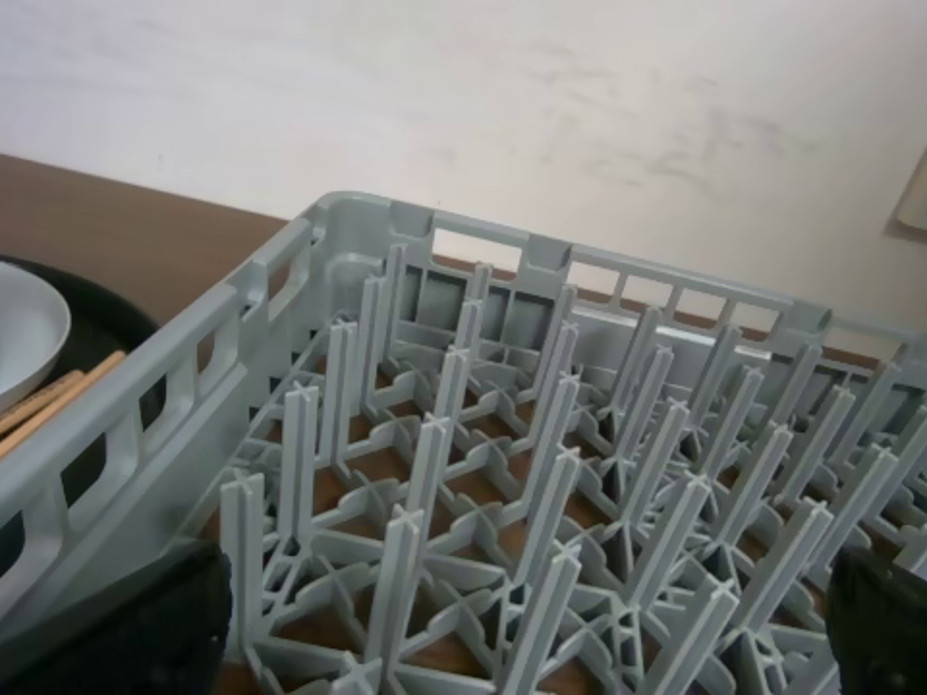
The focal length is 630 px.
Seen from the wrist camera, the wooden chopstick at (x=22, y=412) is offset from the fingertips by 25cm to the left.
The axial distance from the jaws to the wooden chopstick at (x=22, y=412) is 20cm.
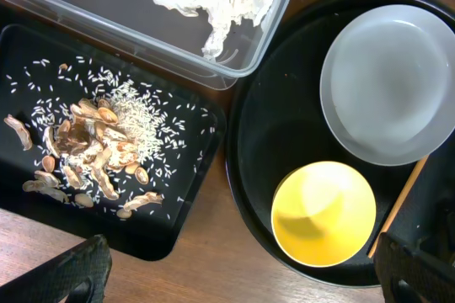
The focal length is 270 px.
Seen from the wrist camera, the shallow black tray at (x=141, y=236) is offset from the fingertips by 12cm to the left.
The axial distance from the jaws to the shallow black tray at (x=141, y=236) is 18cm.
